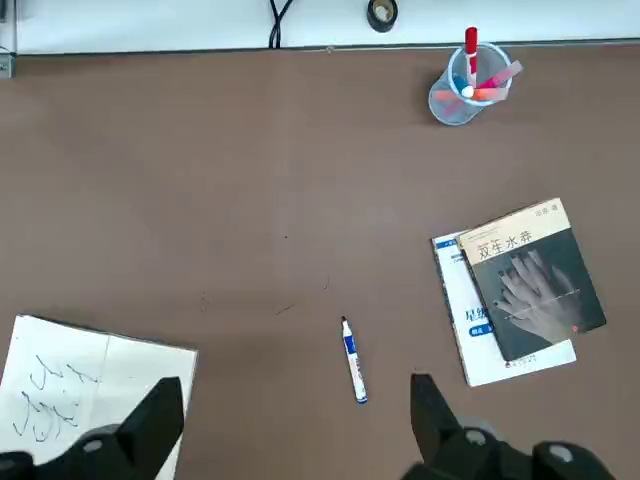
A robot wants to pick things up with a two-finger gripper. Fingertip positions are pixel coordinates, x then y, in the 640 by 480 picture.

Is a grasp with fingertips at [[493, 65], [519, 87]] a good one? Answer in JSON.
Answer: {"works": true}

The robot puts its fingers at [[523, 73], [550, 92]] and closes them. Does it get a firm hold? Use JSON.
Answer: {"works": false, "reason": "misses"}

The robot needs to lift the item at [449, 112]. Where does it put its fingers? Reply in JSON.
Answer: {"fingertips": [[434, 66], [482, 51]]}

